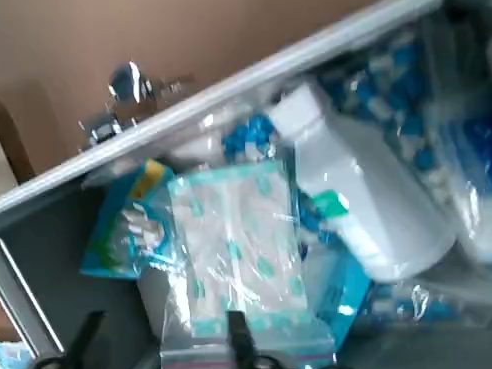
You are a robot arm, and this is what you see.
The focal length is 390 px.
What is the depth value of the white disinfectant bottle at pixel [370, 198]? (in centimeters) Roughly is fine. 17 cm
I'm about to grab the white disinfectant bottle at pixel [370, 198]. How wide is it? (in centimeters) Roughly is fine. 4 cm
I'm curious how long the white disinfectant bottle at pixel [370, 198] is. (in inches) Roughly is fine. 4 in
